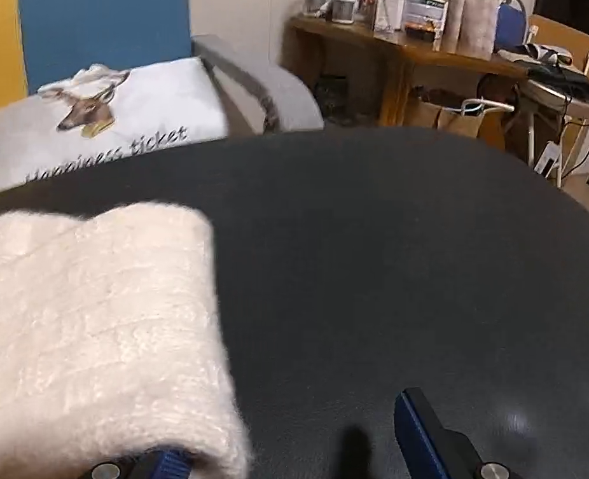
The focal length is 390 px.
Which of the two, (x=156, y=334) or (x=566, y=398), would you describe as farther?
(x=566, y=398)

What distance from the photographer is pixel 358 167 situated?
0.30 m

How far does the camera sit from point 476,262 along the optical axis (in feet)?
0.72

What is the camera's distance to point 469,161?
34.4 cm

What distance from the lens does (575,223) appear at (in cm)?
28.0

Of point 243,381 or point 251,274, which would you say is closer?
point 243,381

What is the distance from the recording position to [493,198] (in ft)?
0.95

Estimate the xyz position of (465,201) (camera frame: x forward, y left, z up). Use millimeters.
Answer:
(279, -129, 32)

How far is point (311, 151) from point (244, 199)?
3.65 inches

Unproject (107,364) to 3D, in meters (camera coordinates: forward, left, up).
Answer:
(0.107, 0.058, -0.037)

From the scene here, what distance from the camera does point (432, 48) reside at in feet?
2.64

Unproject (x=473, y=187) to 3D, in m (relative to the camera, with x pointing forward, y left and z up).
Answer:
(0.299, -0.147, 0.046)

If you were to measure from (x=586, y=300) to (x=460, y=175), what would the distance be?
0.15 meters

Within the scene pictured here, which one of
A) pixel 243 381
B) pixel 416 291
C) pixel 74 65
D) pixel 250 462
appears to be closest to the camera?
pixel 250 462

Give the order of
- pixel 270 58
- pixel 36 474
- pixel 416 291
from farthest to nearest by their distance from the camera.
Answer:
pixel 270 58 → pixel 416 291 → pixel 36 474

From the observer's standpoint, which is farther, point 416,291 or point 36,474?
point 416,291

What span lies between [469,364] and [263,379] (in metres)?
0.09

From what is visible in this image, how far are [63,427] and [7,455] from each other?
2.5 centimetres

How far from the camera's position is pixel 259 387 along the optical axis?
0.479 feet

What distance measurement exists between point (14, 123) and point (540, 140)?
62.67 inches

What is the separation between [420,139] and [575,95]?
1253mm

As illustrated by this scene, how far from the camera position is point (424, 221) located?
248mm

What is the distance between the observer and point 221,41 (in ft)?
2.49
